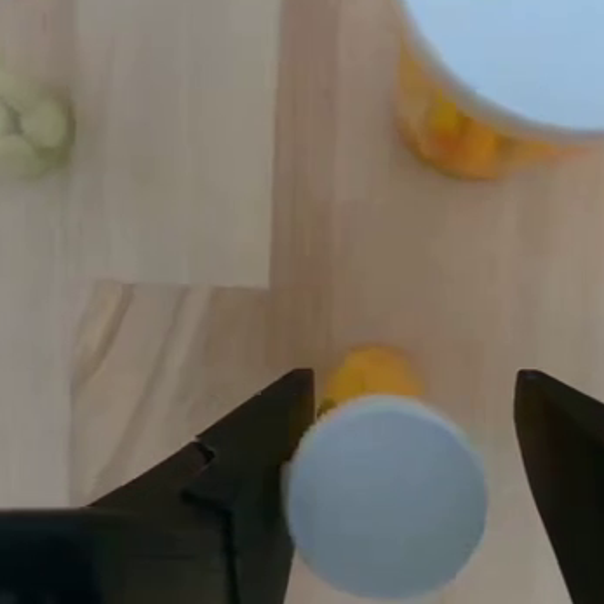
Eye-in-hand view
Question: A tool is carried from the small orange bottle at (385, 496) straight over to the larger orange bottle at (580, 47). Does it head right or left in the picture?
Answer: right

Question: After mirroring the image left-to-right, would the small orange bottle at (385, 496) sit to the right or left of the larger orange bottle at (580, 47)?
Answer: right

